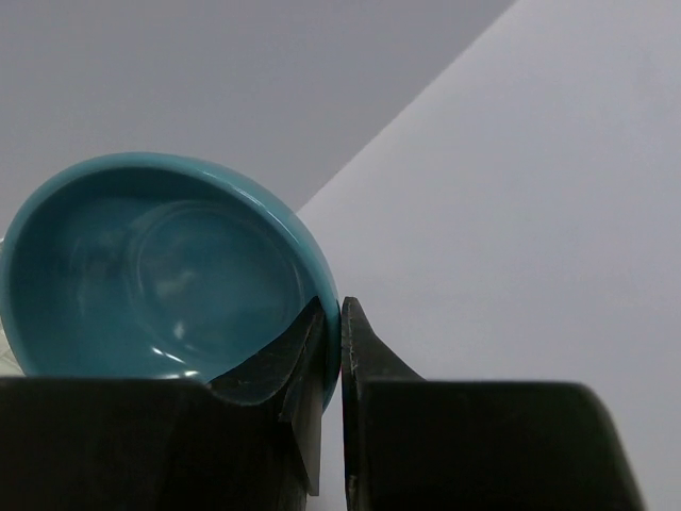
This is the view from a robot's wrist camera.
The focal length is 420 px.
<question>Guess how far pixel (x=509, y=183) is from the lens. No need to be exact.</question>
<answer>46 cm</answer>
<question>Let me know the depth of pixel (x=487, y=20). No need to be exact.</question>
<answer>47 cm</answer>
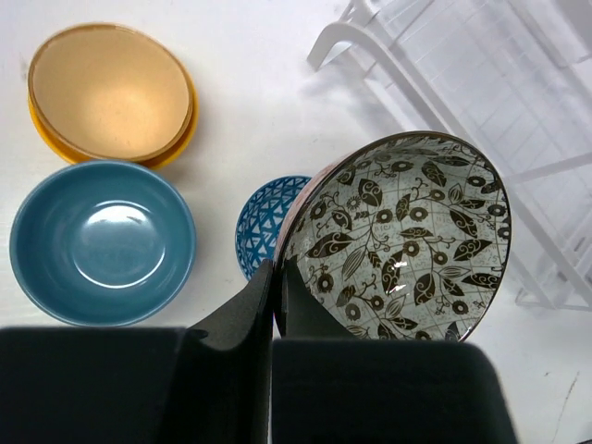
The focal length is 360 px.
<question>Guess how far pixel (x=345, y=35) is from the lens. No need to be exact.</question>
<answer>28 cm</answer>
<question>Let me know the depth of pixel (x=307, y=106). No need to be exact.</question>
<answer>40 cm</answer>
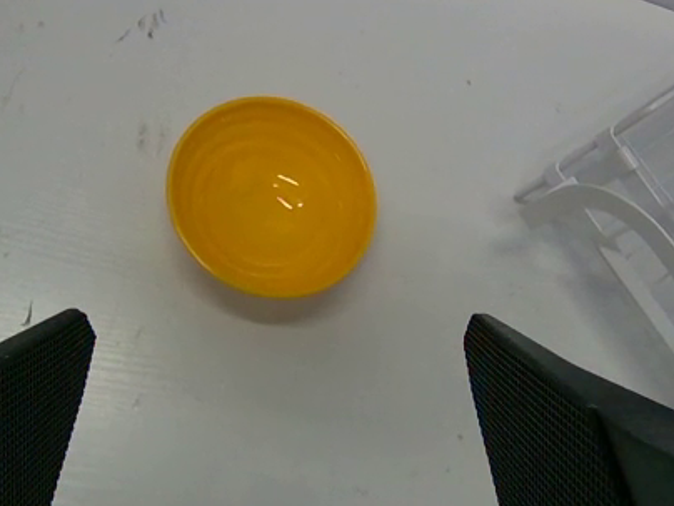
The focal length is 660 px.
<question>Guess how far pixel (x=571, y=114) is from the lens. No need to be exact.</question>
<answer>54 cm</answer>
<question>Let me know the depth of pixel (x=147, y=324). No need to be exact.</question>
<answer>38 cm</answer>
